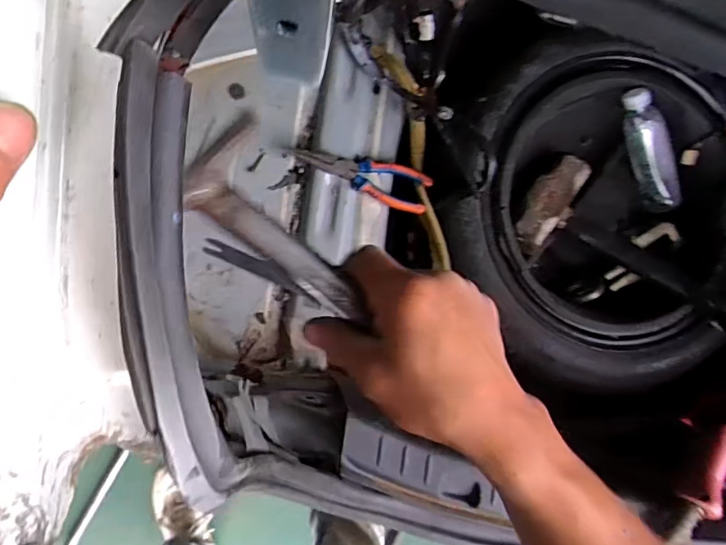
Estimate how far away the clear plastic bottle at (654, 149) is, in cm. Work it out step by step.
Endpoints: (634, 88), (665, 211)
True size ≈ 21.0 cm
Size in pixels = sqrt((665 - 634)^2 + (211 - 88)^2) = 127 px
Focal length ≈ 530 px
Distance from the camera = focal length * true size / size in pixels = 530 * 21.0 / 127 = 87.6 cm
